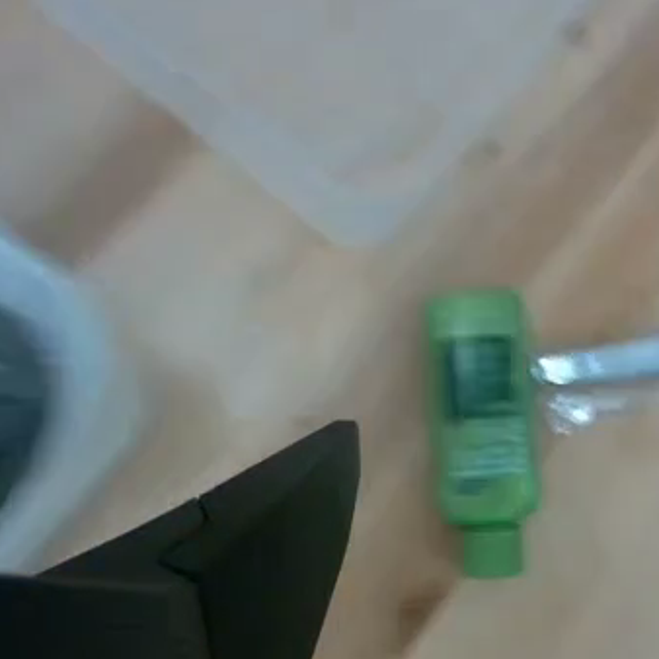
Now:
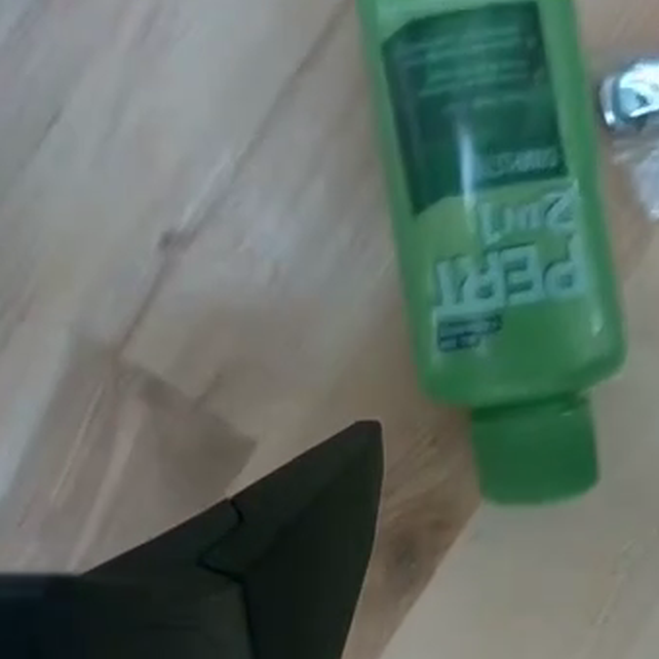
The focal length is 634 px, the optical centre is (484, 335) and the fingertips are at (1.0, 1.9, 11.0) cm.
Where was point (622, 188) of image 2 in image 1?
[542, 416]
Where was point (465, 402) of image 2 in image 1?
[462, 521]
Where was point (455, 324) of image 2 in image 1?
[465, 481]
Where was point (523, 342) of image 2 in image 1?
[495, 492]
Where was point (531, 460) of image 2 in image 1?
[492, 554]
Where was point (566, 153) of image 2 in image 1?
[519, 404]
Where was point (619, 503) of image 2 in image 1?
[538, 589]
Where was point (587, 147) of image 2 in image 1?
[527, 398]
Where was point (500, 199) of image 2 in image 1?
[489, 424]
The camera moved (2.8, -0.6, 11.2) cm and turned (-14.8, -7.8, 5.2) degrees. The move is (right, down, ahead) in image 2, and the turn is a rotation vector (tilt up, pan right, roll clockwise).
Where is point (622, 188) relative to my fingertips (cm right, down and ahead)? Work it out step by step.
Match in image 1: (542, 416)
Lens distortion: small
Corrected for the turn = (542, 416) rotated by (14.8, 7.8, -5.2) degrees = (631, 241)
Disparity in y = 241 - 188 = 53 px
Pixels from centre = 241 - 335 = -94 px
Depth = (focal length * move down - pixels from centre * move ahead) / disparity = (634 * (-0.6) - (-94) * 11.2) / 53 = (-380.4 - (-1052.8)) / 53 = 672.4 / 53 = 12.7 cm
Right of the camera = (x - centre x) * depth / focal length = (622 - 484) * 12.7 / 634 = 2.8 cm
Down from the camera = (y - centre y) * depth / focal length = (188 - 335) * 12.7 / 634 = -2.9 cm
From the fingertips = (right, down, depth) - fingertips = (2.8, -2.9, 12.7) - (1.0, 1.9, 11.0) = (1.8, -4.8, 1.7) cm
Between the fingers? no
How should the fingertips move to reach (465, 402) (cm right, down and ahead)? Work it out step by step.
Match in image 1: (462, 521)
Lens distortion: small
Corrected for the turn = (462, 521) rotated by (14.8, 7.8, -5.2) degrees = (557, 350)
Disparity in x = 557 - 465 = 92 px
Pixels from centre = 557 - 484 = 73 px
Depth = (focal length * move right - pixels from centre * move ahead) / disparity = (634 * 2.8 - 73 * 11.2) / 92 = (1775.2 - 817.6) / 92 = 957.6 / 92 = 10.4 cm
Right of the camera = (x - centre x) * depth / focal length = (465 - 484) * 10.4 / 634 = -0.3 cm
Down from the camera = (y - centre y) * depth / focal length = (402 - 335) * 10.4 / 634 = 1.1 cm
From the fingertips = (right, down, depth) - fingertips = (-0.3, 1.1, 10.4) - (1.0, 1.9, 11.0) = (-1.3, -0.8, -0.6) cm
Between the fingers? yes
